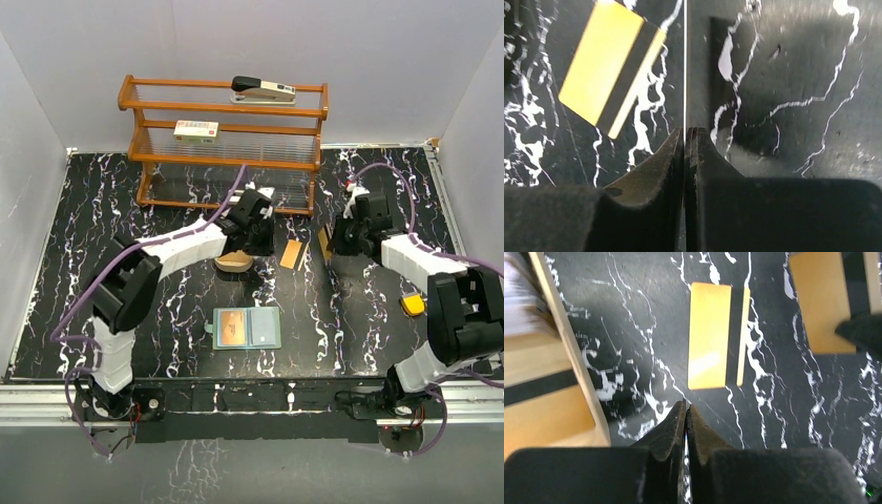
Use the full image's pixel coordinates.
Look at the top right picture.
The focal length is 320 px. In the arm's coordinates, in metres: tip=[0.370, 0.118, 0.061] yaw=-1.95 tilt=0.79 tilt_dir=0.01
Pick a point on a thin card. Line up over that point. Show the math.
Thin card: pixel (686, 63)
Where the gripper would land: (717, 112)
Error right in the image ≈ -0.022 m
Error up in the image ≈ 0.030 m
Image right, in the arm's axes = (cos(yaw), sin(yaw)) = (cos(-1.95), sin(-1.95)) = (-0.370, -0.929)
Image up, in the arm's axes = (-sin(yaw), cos(yaw)) = (0.929, -0.370)
Move = error right × image right + error up × image up = -0.022 × (-0.370, -0.929) + 0.030 × (0.929, -0.370) = (0.036, 0.009) m
Goal = tip + move = (0.370, 0.118) + (0.036, 0.009) = (0.406, 0.127) m
Distance to move = √(0.036² + 0.009²) = 0.037 m
Lined up before the move (within 0.02 m)? 0.037 ≥ 0.02, so no
